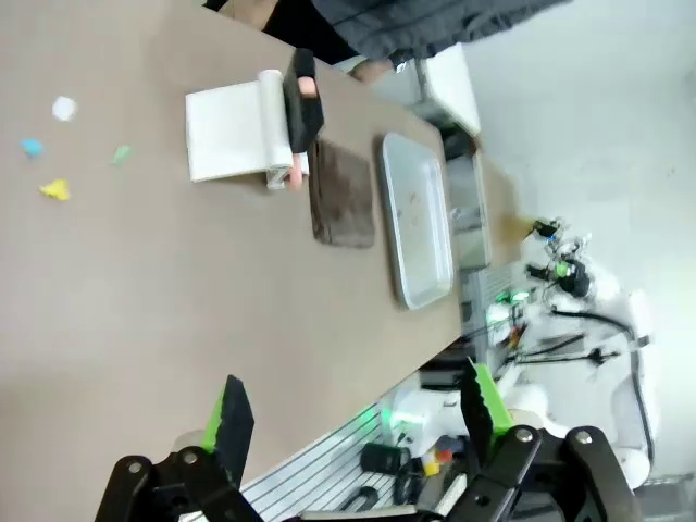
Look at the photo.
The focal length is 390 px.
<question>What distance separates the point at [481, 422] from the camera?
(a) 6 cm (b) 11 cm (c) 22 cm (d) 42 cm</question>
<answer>b</answer>
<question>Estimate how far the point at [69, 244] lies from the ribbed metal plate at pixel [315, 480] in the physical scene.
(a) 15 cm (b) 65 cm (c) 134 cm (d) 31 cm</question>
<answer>b</answer>
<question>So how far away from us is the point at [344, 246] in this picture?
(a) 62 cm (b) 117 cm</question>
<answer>a</answer>
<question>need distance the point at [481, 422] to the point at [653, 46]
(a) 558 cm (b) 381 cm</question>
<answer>b</answer>
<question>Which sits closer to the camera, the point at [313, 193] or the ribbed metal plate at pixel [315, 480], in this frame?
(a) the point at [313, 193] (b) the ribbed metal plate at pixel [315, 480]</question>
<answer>a</answer>
